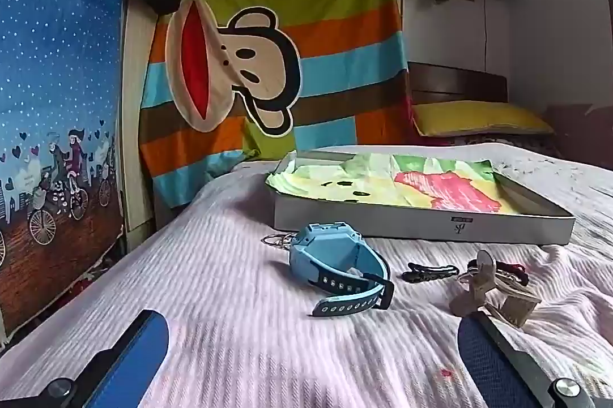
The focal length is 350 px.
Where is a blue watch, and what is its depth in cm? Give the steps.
Position in the image: (323, 250)
Opposite edges: (295, 275), (384, 260)
Apparent span = √((384 − 295)² + (275 − 260)²) = 90 px
True span ≈ 6.4 cm
Depth = focal length × true span ÷ apparent span = 350 × 6.4 ÷ 90 = 24.9 cm
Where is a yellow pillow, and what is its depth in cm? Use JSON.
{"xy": [449, 117], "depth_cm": 137.4}
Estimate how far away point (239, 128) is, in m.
1.396
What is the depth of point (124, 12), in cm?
105.8
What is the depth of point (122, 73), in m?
1.153
